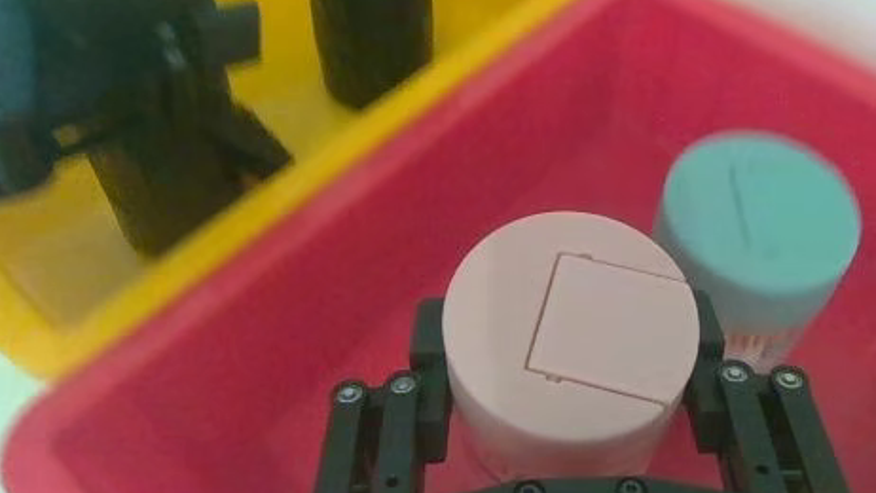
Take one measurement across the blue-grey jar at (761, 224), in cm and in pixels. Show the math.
Real span ≈ 5.1 cm
Edge pixels: (700, 141), (823, 307)
Apparent span = sqrt((823 - 700)^2 + (307 - 141)^2) = 207 px
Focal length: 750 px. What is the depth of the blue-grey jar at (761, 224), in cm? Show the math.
Distance from the camera = focal length * real span / apparent span = 750 * 5.1 / 207 = 18.5 cm
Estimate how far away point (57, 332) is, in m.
0.173
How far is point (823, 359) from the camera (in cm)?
24.9
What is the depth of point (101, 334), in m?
0.173
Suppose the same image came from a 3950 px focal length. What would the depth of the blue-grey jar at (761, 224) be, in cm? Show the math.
Distance from the camera = focal length * real span / apparent span = 3950 * 5.1 / 207 = 97.3 cm
